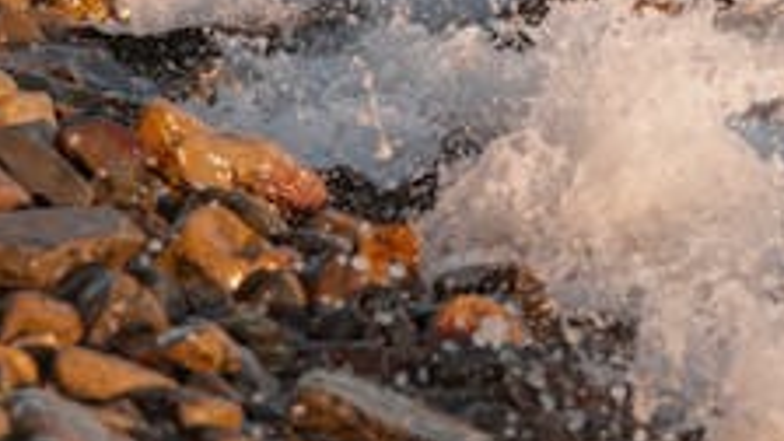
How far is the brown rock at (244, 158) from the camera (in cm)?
457.4
